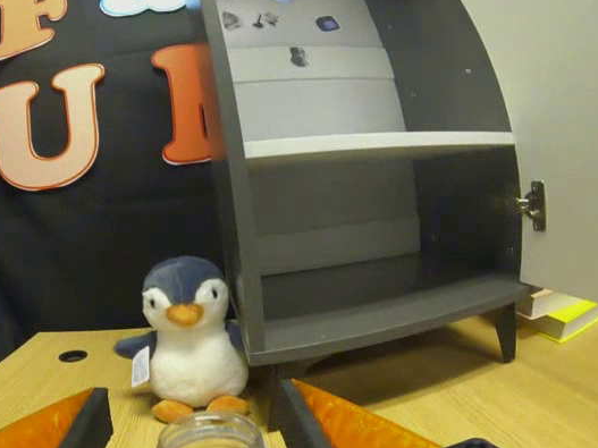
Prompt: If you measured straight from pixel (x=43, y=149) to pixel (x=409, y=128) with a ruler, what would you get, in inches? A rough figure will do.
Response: Just about 30 inches.

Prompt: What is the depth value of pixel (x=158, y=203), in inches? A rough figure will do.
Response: About 28 inches.

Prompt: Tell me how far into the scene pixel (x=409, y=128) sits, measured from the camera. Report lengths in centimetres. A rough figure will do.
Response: I'd say 64 centimetres.

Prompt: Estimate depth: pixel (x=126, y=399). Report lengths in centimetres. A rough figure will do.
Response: 42 centimetres.

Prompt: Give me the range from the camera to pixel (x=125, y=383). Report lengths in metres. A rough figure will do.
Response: 0.46 metres or so.

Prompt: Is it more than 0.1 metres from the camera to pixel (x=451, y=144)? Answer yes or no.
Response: Yes

